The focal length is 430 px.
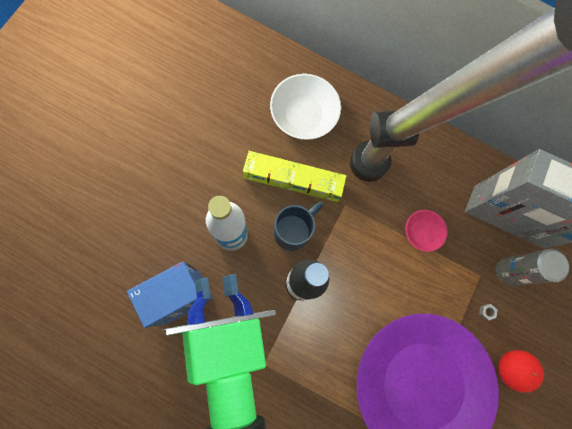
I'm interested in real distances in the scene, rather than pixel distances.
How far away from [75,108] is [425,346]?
2.626 ft

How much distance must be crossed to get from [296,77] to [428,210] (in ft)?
1.191

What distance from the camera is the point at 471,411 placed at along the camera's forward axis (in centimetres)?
74.6

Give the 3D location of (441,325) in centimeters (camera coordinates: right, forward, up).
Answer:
(27.8, 76.8, -19.9)

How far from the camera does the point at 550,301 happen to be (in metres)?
0.807

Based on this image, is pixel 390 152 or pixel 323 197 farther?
pixel 323 197

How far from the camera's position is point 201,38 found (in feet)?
2.904

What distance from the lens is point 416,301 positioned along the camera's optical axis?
2.594 feet

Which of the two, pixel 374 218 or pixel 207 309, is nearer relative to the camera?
pixel 207 309

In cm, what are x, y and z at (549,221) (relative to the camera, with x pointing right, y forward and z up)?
(44.0, 71.8, -1.1)

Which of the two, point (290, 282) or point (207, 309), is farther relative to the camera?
point (207, 309)

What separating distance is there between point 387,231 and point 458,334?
22.0 centimetres

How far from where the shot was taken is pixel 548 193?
0.640 metres

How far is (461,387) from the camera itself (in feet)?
2.489

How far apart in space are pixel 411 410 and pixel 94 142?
2.502 ft

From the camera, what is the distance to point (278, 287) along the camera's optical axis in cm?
78.6

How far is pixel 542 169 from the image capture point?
25.24 inches

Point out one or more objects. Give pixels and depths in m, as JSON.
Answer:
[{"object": "nut", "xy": [491, 308], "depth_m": 0.791}, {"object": "mug", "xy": [295, 226], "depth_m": 0.807}, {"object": "bowl", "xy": [305, 106], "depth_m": 0.861}]
